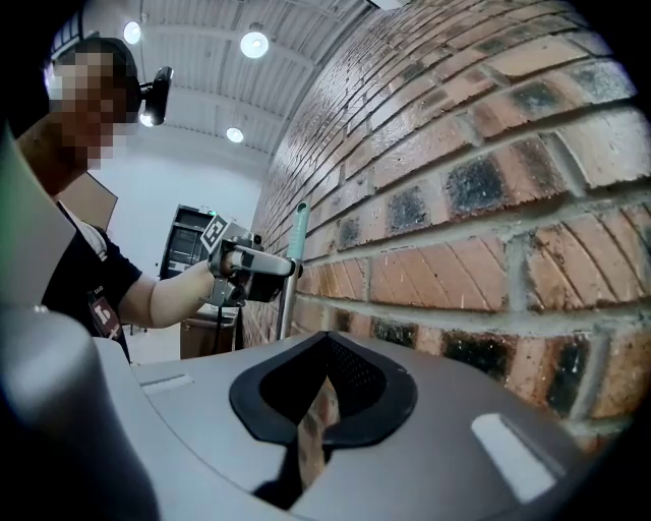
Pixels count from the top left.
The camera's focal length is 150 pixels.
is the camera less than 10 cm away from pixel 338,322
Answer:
no
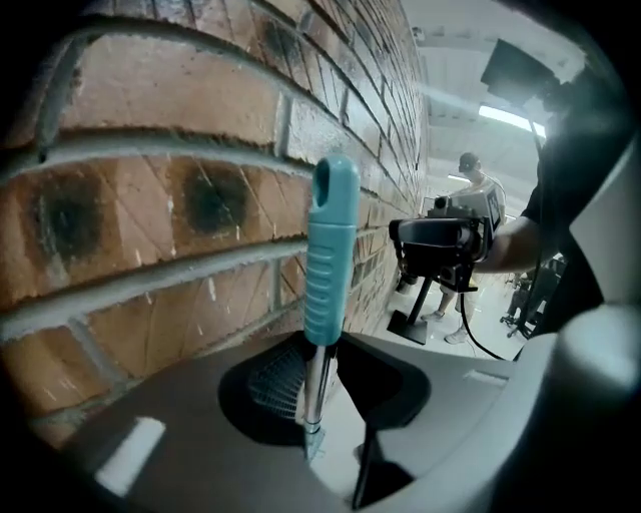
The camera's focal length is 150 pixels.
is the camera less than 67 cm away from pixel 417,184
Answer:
no
